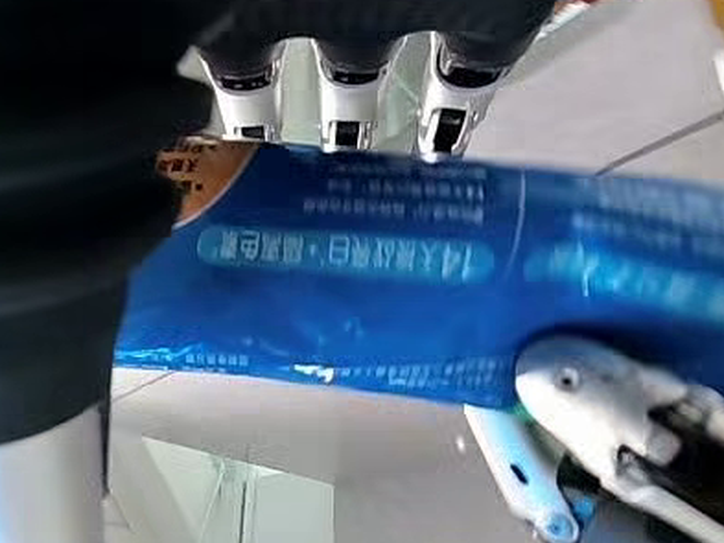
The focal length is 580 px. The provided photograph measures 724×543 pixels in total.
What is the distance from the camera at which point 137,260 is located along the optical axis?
0.212 feet

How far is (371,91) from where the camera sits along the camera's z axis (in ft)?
0.47

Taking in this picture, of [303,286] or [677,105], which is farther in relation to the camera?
[677,105]

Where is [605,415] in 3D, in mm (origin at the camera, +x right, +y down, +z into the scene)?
(47, 29, 118)

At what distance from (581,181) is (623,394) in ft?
0.14

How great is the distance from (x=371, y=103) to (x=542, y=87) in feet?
1.95

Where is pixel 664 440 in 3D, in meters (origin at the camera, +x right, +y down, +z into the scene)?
(0.059, 0.034, 0.119)

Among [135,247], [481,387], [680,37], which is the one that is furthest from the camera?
[680,37]

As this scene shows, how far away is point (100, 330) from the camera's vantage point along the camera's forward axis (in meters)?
0.07

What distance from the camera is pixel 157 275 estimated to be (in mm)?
132

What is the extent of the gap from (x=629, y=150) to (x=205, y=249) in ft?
2.43

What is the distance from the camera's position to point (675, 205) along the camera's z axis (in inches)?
4.91

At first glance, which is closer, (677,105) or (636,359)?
(636,359)

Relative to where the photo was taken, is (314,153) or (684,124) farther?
(684,124)

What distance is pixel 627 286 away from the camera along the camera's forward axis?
4.84 inches

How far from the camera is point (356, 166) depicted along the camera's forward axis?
0.14 meters

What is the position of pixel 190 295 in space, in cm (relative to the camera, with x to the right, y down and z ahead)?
(-4.1, 0.6, 13.4)

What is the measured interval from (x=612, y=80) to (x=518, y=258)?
633mm

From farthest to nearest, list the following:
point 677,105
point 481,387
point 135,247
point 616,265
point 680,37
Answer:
point 677,105, point 680,37, point 481,387, point 616,265, point 135,247

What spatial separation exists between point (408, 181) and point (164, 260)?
0.06 metres

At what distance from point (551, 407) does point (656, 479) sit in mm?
25

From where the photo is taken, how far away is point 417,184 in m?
0.14

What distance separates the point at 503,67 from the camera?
134mm
